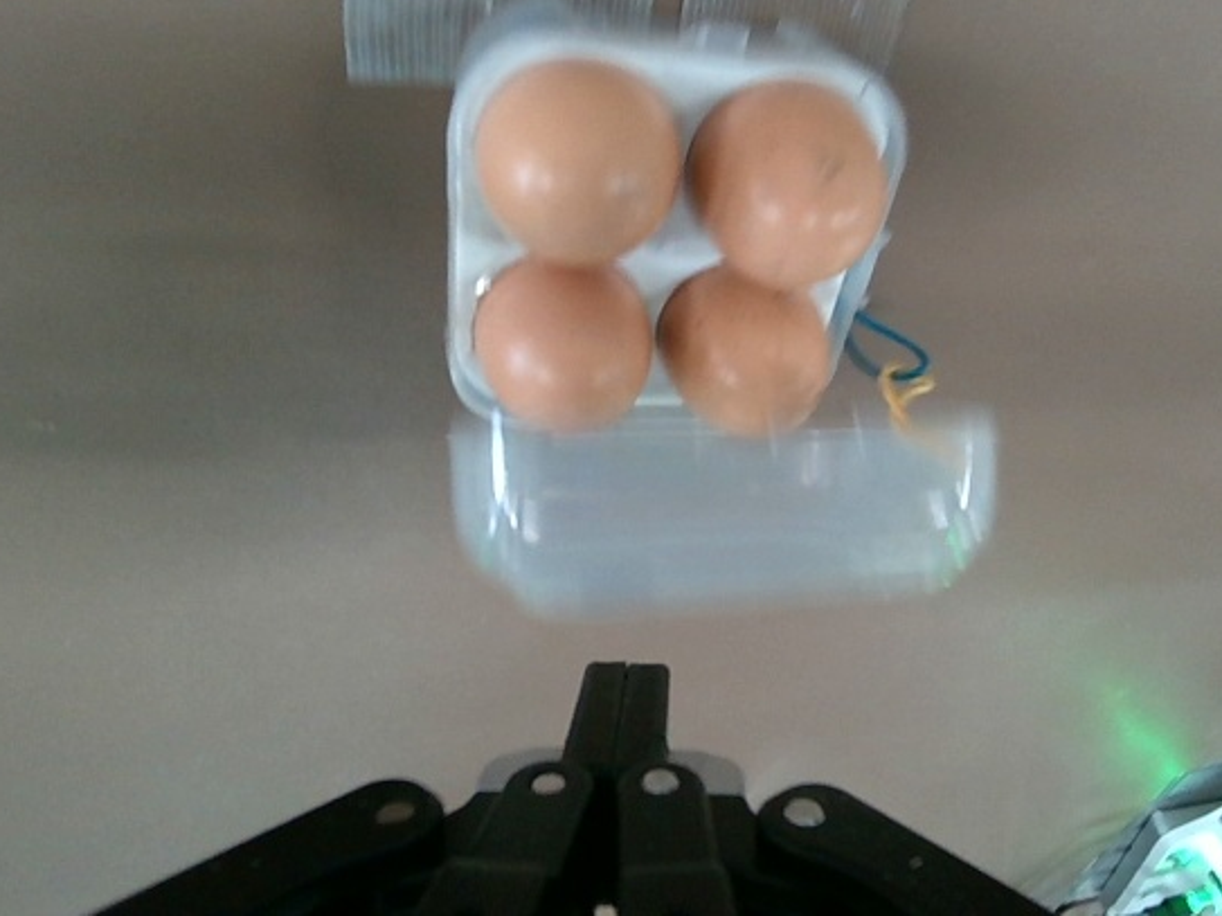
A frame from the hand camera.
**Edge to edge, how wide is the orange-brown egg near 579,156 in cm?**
4.3 cm

